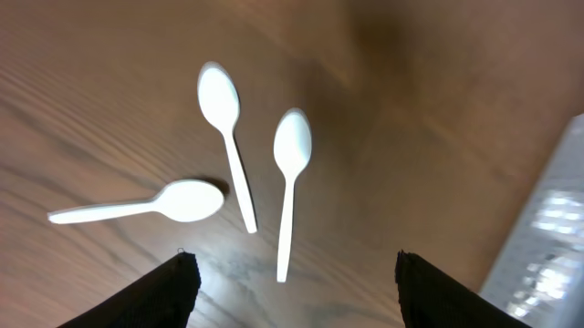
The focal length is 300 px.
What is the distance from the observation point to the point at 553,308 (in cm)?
24.4

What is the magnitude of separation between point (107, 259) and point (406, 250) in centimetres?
29.8

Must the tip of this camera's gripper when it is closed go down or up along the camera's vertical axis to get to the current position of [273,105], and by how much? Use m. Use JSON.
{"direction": "up", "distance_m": 0.093}

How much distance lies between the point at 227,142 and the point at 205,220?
0.079 m

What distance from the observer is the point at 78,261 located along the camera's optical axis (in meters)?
0.285

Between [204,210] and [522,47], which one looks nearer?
[204,210]

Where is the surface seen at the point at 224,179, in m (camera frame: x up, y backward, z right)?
(-0.014, -0.293, -0.068)

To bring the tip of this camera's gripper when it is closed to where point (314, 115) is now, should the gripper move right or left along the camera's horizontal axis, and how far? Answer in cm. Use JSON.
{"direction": "right", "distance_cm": 2.1}

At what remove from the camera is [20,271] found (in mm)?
282

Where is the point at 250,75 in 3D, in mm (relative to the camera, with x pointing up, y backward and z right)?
(90, -297, -44)

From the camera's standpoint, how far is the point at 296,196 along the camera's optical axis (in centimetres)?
29.7

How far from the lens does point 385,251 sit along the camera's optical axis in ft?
0.987

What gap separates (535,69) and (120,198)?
17.63 inches

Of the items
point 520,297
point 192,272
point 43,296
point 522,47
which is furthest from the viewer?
point 522,47

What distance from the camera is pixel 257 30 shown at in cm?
29.8

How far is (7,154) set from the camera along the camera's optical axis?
11.14 inches

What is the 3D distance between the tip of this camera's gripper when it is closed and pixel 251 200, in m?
0.203

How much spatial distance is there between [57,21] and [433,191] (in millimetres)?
413

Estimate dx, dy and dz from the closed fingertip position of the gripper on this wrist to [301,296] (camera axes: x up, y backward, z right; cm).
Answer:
(-9.9, -20.1, 0.8)

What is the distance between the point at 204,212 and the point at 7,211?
191mm

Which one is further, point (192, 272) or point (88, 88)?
point (88, 88)

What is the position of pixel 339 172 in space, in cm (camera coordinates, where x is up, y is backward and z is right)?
(-0.8, -30.0, 4.6)

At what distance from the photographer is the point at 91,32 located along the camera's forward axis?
0.289m

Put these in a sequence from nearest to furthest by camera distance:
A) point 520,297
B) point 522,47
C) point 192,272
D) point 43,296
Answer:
point 192,272
point 520,297
point 43,296
point 522,47

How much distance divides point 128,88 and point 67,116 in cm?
6.5

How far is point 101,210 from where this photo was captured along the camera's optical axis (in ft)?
0.939
